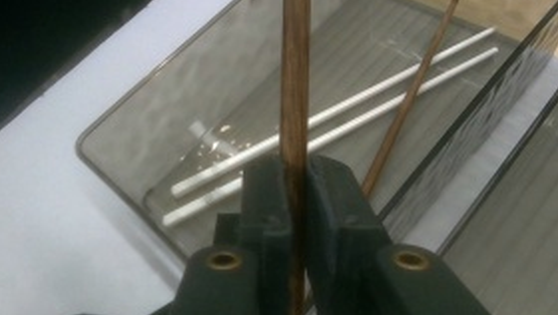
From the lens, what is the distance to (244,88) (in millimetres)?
318

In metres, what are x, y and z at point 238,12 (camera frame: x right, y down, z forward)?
(-0.026, -0.091, 0.271)

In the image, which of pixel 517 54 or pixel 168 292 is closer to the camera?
pixel 517 54

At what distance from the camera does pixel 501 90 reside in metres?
0.226

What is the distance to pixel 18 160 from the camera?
33.3 cm

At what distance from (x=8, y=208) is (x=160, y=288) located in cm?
14.5

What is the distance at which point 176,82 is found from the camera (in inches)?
10.38

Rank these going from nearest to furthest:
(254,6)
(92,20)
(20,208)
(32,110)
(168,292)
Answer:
(168,292) → (254,6) → (20,208) → (32,110) → (92,20)

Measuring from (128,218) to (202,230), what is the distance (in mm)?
57

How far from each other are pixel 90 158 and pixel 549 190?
0.251 metres

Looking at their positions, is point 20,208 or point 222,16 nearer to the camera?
point 222,16

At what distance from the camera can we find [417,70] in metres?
0.300

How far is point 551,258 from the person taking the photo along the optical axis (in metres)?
0.229

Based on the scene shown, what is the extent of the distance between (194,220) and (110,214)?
64mm

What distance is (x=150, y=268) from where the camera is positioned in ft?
0.878

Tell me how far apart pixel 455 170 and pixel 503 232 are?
41 millimetres

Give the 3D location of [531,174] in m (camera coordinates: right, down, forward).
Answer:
(0.143, 0.010, 0.253)

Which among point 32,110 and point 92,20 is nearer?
point 32,110

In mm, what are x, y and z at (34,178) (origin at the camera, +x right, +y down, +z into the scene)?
(-187, 16, 321)

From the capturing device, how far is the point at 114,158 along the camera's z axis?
0.837 ft

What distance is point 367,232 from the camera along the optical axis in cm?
7.2

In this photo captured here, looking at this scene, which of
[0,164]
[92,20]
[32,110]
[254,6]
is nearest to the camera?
[254,6]
